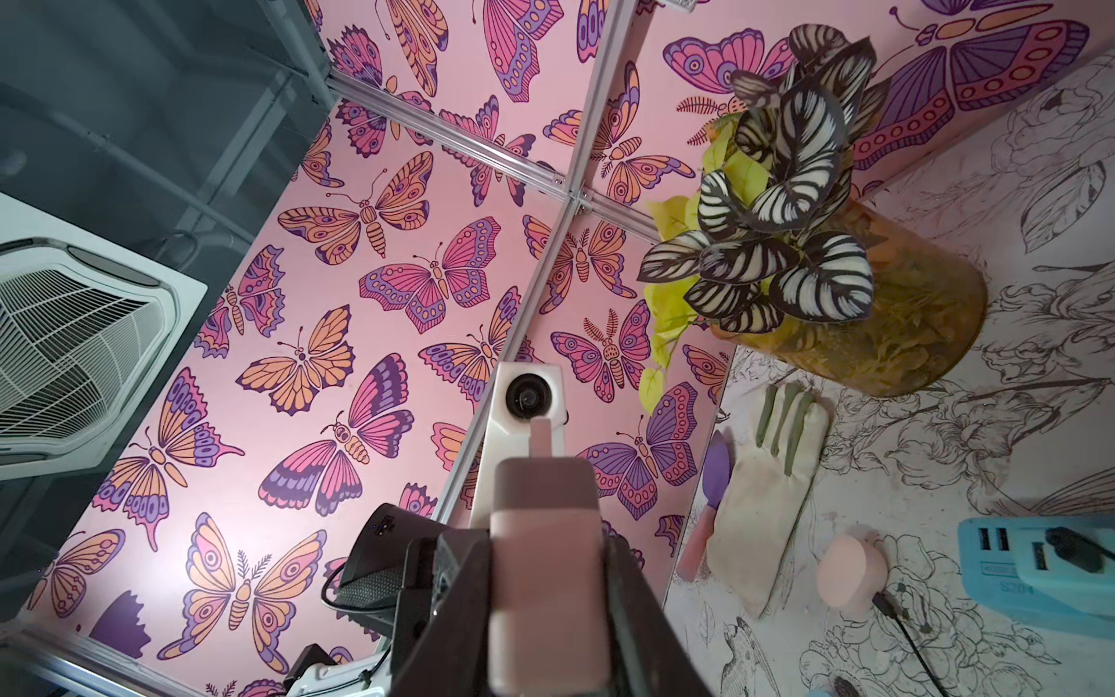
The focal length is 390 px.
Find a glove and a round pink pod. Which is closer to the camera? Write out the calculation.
Glove: at (787, 419), depth ≈ 48.4 cm
Round pink pod: at (853, 564), depth ≈ 32.9 cm
Depths: 32.9 < 48.4
Closer: round pink pod
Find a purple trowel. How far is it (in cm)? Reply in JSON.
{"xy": [718, 463], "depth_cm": 60.2}
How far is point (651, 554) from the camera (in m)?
0.726
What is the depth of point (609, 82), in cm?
56.5
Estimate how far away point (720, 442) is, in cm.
60.9
